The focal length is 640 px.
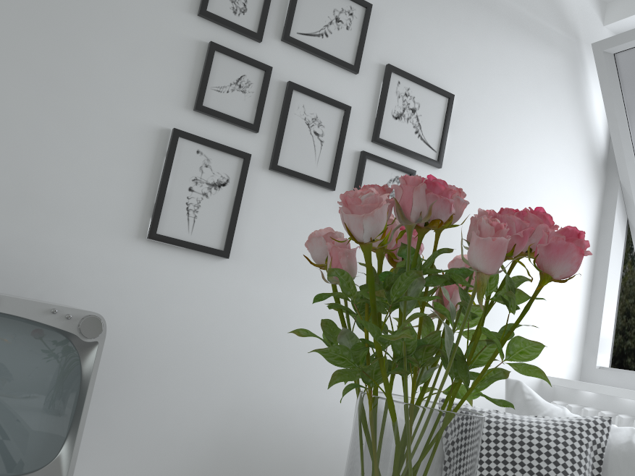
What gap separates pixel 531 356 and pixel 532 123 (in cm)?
190

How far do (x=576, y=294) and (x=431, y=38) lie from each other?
45.3 inches

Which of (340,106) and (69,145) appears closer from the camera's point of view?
(69,145)

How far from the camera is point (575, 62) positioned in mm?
2600

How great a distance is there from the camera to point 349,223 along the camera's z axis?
665 mm

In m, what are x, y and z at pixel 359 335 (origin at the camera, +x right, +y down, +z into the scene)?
(0.13, 0.31, 2.01)

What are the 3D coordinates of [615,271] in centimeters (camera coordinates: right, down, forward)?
(119, 13, 257)

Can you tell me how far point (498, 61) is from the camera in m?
2.38

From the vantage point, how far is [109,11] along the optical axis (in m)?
1.67

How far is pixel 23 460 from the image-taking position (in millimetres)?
1177

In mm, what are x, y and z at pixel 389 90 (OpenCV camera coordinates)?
(236, -482, 2103)

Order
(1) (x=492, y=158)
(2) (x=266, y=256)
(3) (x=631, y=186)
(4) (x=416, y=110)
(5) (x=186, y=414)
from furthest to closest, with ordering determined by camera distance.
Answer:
(3) (x=631, y=186) > (1) (x=492, y=158) > (4) (x=416, y=110) > (2) (x=266, y=256) > (5) (x=186, y=414)

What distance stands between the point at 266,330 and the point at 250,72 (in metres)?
0.74

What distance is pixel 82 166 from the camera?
1615 millimetres

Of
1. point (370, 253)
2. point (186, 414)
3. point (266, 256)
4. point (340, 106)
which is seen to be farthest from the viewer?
point (340, 106)

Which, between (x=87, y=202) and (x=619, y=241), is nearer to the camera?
(x=87, y=202)

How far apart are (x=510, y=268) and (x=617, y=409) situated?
167 cm

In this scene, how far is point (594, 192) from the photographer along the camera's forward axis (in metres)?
2.62

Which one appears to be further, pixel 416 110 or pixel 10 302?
pixel 416 110

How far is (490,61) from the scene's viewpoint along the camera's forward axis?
2357mm

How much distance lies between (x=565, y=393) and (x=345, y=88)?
1.40m

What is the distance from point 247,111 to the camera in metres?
1.84

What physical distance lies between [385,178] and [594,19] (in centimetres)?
131
